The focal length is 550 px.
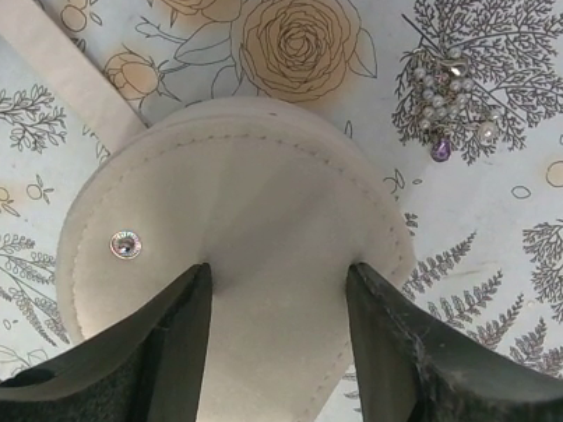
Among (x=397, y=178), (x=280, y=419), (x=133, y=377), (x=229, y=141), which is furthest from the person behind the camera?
(x=397, y=178)

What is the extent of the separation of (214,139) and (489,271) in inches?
4.63

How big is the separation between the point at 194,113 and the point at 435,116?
3.21 inches

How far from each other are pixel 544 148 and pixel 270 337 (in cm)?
11.1

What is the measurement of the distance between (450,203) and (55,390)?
15.4 centimetres

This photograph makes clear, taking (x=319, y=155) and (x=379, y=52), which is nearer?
(x=319, y=155)

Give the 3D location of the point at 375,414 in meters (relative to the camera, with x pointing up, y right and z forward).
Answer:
(-0.039, 0.018, 0.104)

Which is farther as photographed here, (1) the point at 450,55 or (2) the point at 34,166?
(2) the point at 34,166

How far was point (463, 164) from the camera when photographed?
0.19m

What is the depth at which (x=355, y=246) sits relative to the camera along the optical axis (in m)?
0.14

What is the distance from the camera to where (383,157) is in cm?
18.7

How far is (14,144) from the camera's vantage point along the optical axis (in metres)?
0.20

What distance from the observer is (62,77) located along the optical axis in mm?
187

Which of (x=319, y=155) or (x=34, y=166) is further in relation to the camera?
(x=34, y=166)

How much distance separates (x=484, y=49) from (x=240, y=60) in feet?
0.26

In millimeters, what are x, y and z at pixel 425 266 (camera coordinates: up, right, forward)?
(-20, 52, 199)

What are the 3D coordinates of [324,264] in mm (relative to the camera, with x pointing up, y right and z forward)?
(-14, 12, 147)

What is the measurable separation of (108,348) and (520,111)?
15.1 centimetres

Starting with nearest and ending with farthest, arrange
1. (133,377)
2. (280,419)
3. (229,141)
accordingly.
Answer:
(133,377)
(229,141)
(280,419)

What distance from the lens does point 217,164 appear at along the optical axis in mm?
138

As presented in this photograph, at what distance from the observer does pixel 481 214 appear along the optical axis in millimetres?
191

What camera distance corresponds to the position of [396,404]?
3.31 inches

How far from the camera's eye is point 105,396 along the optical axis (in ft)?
0.20
